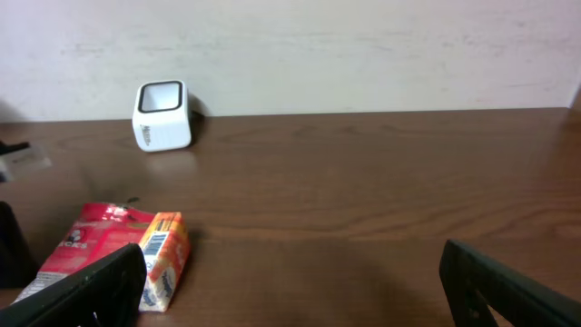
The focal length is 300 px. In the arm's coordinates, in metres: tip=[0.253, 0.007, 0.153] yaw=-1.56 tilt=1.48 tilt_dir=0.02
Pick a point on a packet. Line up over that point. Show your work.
Packet: pixel (86, 241)
Going straight down, the gripper lands: below the picture
Error right in the picture ~ -0.203 m
Error up in the picture ~ 0.141 m
Picture right, in the arm's axes = (cos(yaw), sin(yaw)) = (cos(-1.56), sin(-1.56)) = (0.011, -1.000)
Picture up, in the arm's axes = (-sin(yaw), cos(yaw)) = (1.000, 0.011)
Move = error right * picture right + error up * picture up = -0.203 * (0.011, -1.000) + 0.141 * (1.000, 0.011) = (0.139, 0.205) m
Goal = tip + move = (0.253, 0.007) + (0.139, 0.205) = (0.392, 0.212) m
Length of the move = sqrt(0.139**2 + 0.205**2) = 0.248 m
Lined up to begin with (within 0.02 m)? 0.248 >= 0.02, so no
